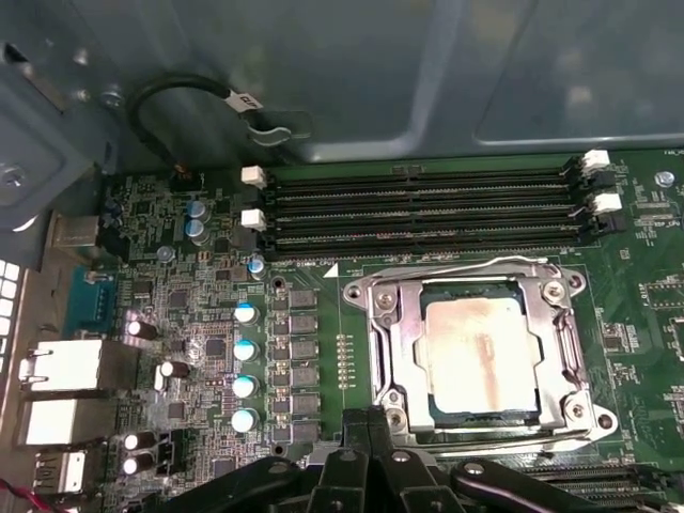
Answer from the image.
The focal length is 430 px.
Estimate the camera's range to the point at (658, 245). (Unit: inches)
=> about 7.3 inches
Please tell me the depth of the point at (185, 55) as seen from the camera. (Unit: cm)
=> about 13.7 centimeters
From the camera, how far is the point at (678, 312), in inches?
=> about 6.9 inches
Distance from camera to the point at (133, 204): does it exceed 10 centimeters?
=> yep
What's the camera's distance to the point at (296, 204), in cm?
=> about 18.9 centimeters
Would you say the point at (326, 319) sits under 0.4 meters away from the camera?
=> yep
